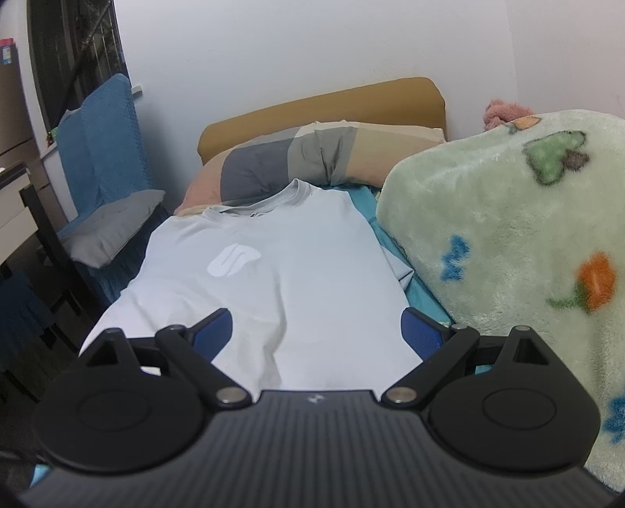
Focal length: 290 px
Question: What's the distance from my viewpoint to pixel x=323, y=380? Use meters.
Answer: 0.252 meters

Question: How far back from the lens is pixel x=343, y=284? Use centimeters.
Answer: 35.4 centimeters

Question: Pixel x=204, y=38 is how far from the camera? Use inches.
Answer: 32.9 inches

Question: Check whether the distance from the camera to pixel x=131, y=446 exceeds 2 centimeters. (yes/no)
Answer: yes

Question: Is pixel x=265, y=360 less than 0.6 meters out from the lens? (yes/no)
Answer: yes

